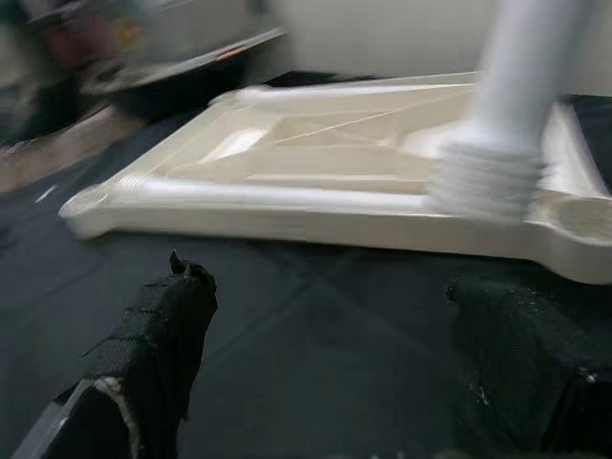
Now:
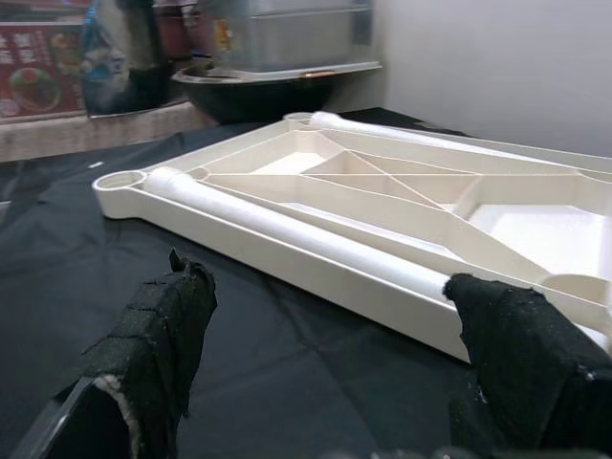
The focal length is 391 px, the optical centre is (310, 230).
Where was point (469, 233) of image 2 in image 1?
[407, 158]
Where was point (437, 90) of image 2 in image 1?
[343, 41]
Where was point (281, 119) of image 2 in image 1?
[210, 103]
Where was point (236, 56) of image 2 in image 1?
[147, 52]
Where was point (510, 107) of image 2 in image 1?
[409, 43]
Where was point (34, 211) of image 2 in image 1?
[10, 252]
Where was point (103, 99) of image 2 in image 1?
[16, 129]
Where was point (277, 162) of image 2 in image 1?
[222, 144]
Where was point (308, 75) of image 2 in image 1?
[222, 55]
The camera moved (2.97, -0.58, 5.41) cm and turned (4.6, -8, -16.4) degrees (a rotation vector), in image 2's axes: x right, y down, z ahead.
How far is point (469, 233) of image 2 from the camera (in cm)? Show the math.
Same point in image 1: (407, 158)
Lens distortion: small
Without the rotation = (407, 158) rotated by (-4.6, 8, 16.4) degrees = (478, 226)
Shift in x = 478 - 469 = 9 px, too small to triangulate
Depth ≈ 30.9 cm
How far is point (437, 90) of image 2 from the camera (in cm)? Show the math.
Same point in image 1: (343, 41)
Lens distortion: small
Without the rotation = (343, 41) rotated by (-4.6, 8, 16.4) degrees = (444, 97)
Shift in x = 444 - 437 = 7 px, too small to triangulate
Depth ≈ 67.9 cm
